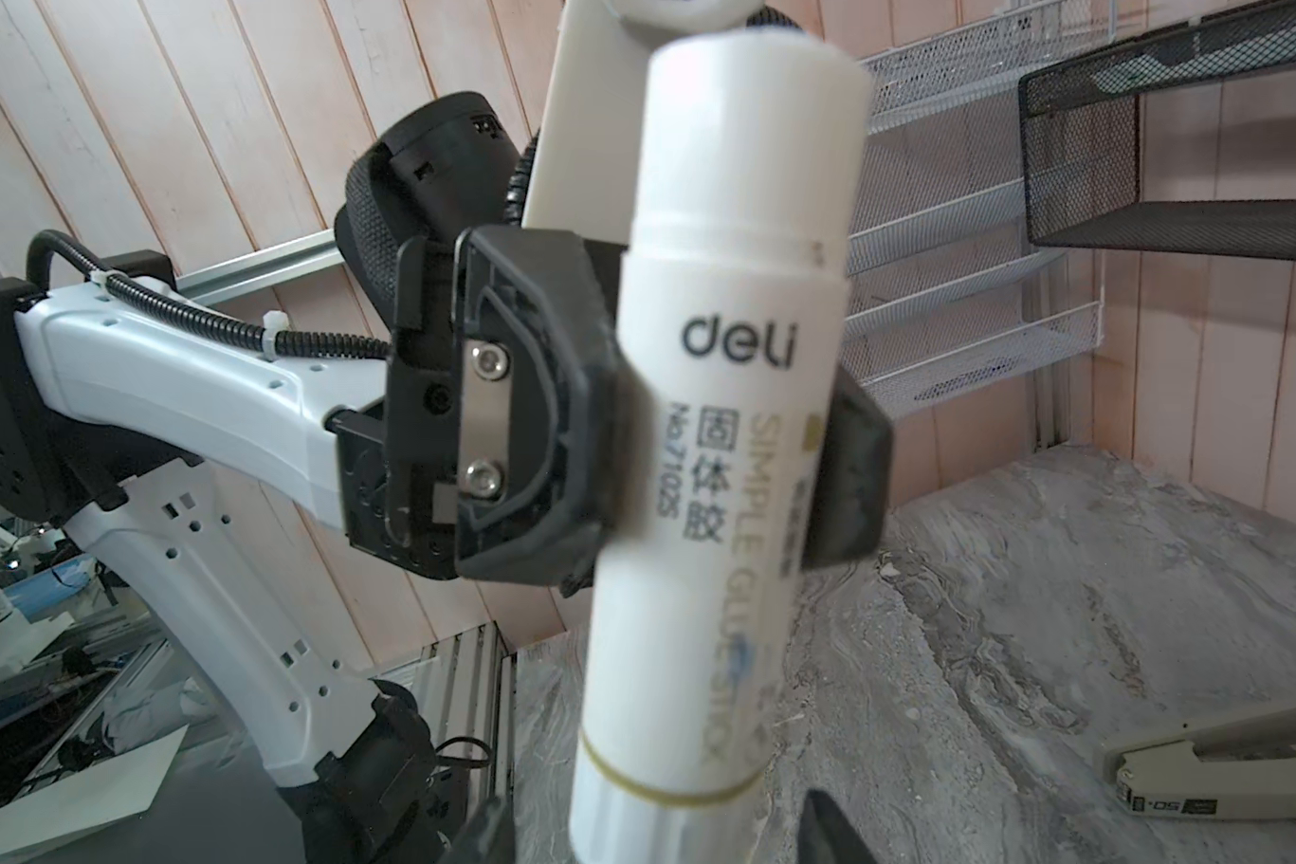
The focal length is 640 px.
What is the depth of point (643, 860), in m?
0.07
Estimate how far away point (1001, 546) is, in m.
0.63
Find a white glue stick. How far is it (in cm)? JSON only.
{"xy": [756, 99], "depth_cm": 5.8}
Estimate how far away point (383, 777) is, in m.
0.41
